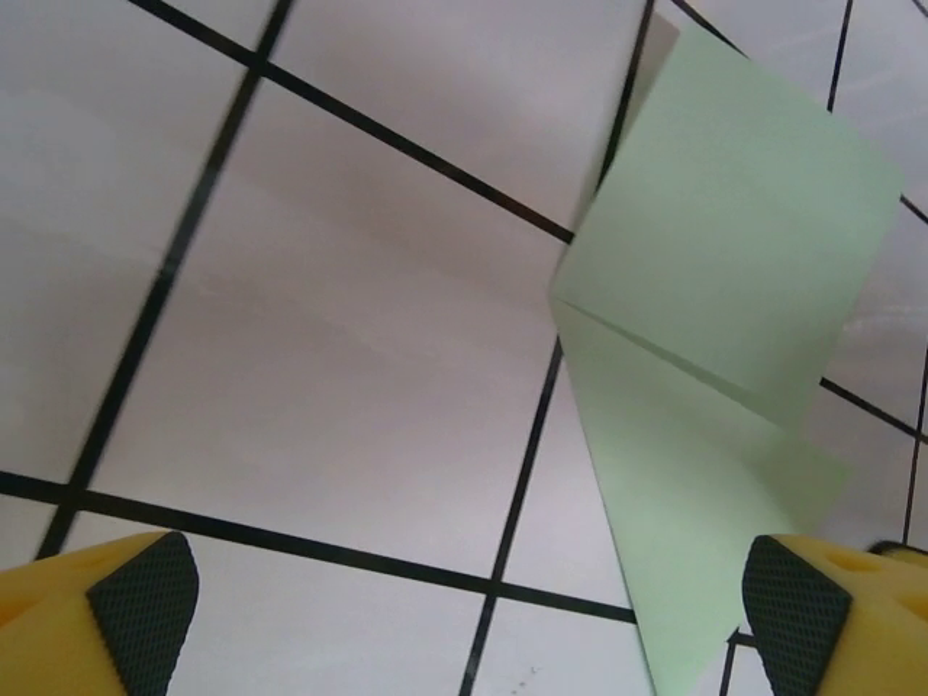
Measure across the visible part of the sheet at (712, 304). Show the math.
Real size ≈ 20.9 cm
Edge pixels: (640, 641), (763, 68)
Apparent size = √((763 − 640)² + (641 − 68)²) = 586 px
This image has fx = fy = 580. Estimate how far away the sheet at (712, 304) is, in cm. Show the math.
Depth = focal length × real size ÷ apparent size = 580 × 20.9 ÷ 586 = 20.7 cm
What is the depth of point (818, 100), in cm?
23.1
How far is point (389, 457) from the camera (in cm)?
14.0
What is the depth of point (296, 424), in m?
0.130
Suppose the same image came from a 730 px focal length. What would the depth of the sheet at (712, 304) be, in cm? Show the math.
Depth = focal length × real size ÷ apparent size = 730 × 20.9 ÷ 586 = 26.0 cm
